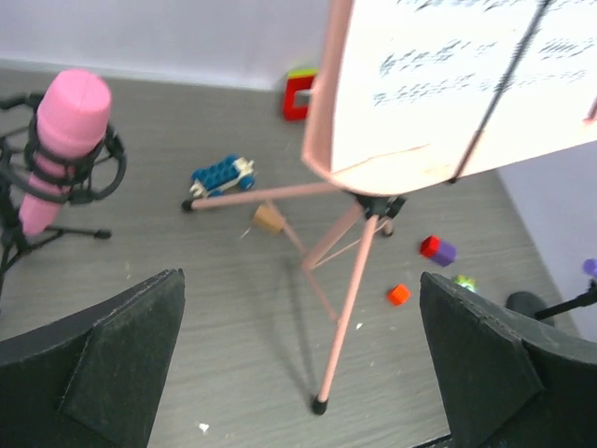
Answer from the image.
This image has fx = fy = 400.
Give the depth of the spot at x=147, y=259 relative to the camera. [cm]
60.0 centimetres
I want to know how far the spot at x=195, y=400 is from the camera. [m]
0.532 metres
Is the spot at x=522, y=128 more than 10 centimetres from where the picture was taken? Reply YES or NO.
YES
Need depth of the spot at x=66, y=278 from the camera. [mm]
550 millimetres
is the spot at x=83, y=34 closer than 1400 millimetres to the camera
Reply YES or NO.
YES
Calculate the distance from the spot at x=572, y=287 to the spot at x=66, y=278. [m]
0.973 metres
